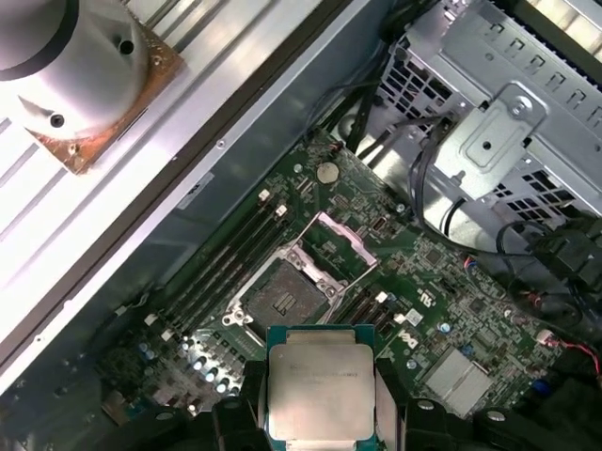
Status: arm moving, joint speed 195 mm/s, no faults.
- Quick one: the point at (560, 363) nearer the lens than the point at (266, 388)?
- no
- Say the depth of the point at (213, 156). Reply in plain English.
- Somewhere near 19.5 centimetres.
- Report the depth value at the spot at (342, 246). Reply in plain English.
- The camera is 34.0 centimetres from the spot at (342, 246).
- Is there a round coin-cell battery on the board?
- Yes, there is a round silver coin-cell battery on the board.
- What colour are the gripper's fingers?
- Black
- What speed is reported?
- The reported speed is 195 mm/s.
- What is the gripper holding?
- A CPU chip
